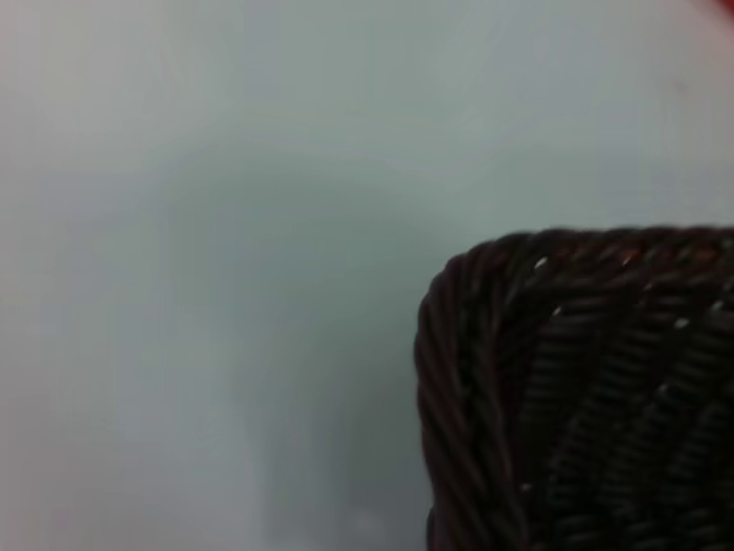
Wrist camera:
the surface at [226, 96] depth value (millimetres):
376
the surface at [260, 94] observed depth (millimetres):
380
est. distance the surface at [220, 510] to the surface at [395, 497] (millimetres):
54
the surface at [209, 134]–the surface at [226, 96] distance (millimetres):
22
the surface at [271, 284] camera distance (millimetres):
333
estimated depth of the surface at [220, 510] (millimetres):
287
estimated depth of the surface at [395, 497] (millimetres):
302
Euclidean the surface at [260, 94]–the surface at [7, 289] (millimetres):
127
